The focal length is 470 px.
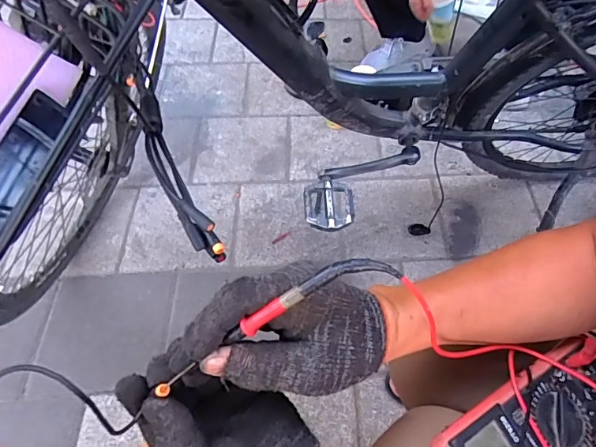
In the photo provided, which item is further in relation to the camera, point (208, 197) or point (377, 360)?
point (208, 197)

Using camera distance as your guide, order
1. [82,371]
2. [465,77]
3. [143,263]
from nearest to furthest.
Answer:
1. [465,77]
2. [82,371]
3. [143,263]

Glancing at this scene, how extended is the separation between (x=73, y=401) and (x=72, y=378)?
42 mm

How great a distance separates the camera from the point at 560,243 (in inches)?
14.98

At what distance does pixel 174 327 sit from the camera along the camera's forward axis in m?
1.012

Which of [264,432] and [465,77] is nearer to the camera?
[264,432]

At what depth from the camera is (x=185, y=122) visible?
52.62 inches

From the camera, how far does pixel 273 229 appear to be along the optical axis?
3.688 ft

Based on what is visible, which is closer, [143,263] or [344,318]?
[344,318]

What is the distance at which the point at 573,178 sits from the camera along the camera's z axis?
0.899 m

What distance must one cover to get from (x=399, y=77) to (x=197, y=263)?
0.601m

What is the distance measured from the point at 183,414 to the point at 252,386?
6.6cm

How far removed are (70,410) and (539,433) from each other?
33.57 inches

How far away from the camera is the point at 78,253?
111.1 cm

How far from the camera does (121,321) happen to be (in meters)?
1.005

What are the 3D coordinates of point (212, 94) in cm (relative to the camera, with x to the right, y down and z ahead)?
(-24.2, -38.0, 139.0)

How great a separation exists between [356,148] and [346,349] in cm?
97.4

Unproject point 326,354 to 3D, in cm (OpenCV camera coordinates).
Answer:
(2.0, 8.7, 31.2)

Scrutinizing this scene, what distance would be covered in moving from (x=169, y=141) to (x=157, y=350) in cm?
56.0

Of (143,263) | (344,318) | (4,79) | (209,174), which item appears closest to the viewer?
(344,318)

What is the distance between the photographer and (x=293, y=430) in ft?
1.184

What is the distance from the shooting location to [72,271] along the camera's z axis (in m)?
1.089

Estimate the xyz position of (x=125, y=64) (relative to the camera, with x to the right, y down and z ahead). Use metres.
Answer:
(-0.164, -0.155, 0.469)
